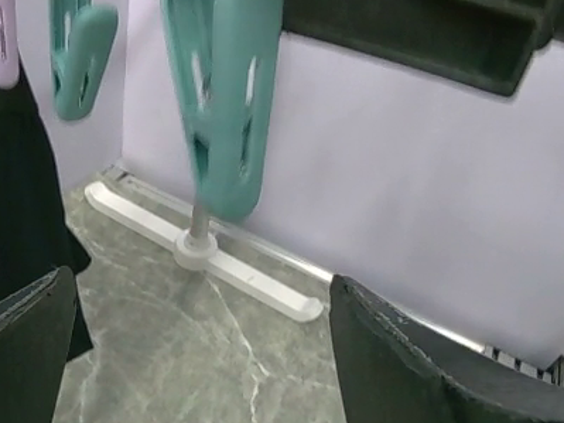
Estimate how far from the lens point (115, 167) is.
87.1 centimetres.
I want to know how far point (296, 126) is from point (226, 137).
62.5 centimetres.
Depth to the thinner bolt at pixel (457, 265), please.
No thinner bolt in view, so I can't say.
